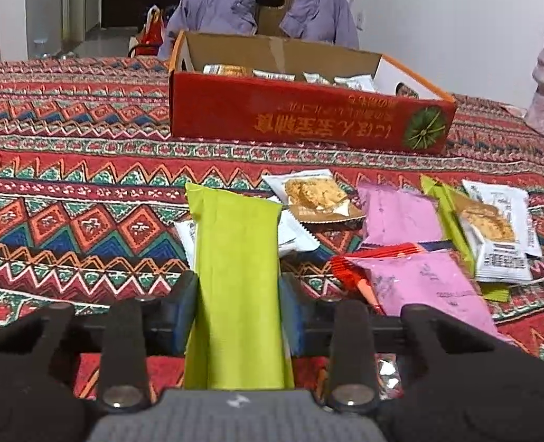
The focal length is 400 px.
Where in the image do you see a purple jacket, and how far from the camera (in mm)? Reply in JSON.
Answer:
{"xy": [227, 1], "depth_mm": 1086}

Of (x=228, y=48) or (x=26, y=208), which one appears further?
(x=228, y=48)

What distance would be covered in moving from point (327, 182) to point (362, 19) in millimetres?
1776

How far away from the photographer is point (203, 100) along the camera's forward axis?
369mm

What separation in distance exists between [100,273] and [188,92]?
207mm

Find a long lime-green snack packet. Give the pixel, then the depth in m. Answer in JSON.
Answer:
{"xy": [235, 255], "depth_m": 0.152}

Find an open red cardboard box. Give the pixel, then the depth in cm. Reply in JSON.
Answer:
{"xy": [307, 112], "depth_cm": 39.5}

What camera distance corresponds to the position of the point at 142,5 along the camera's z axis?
4.018 metres

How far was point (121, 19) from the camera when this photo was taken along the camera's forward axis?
4.061 m

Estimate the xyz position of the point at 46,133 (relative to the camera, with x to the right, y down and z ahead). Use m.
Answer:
(-0.237, -0.088, 0.360)

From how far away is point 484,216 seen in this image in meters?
0.288

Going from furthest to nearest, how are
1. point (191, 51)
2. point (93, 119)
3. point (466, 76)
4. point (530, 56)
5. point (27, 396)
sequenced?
point (466, 76) → point (530, 56) → point (191, 51) → point (93, 119) → point (27, 396)

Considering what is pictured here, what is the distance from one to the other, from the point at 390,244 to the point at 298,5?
109.0cm

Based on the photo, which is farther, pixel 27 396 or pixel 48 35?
pixel 48 35

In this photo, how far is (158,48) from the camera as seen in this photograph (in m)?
1.262

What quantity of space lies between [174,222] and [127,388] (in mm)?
229

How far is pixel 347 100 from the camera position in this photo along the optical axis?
392mm

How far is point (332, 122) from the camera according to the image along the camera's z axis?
16.04 inches

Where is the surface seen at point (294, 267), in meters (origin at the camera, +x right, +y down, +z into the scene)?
(0.015, 0.032, 0.268)

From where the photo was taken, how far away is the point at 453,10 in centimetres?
108.7
